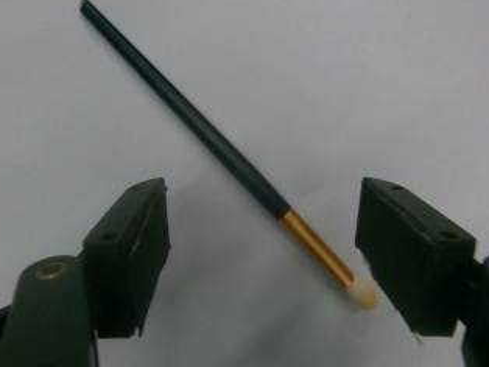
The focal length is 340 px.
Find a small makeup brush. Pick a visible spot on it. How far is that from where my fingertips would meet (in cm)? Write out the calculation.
Where the fingertips would meet: pixel (259, 203), depth ≈ 11.4 cm
Small makeup brush: pixel (360, 290), depth ≈ 12.8 cm
Ahead = object depth - fingertip depth = 12.8 - 11.4 = 1.4 cm
Right of the fingertips ≈ 4.0 cm
Down from the fingertips ≈ 3.4 cm
Total distance = sqrt(ahead^2 + right^2 + down^2) = sqrt(1.4^2 + 4.0^2 + 3.4^2) = 5.4 cm
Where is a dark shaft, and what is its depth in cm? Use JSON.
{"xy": [226, 153], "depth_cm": 12.6}
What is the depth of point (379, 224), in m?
0.088
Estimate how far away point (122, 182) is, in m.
0.123
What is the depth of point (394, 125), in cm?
14.2
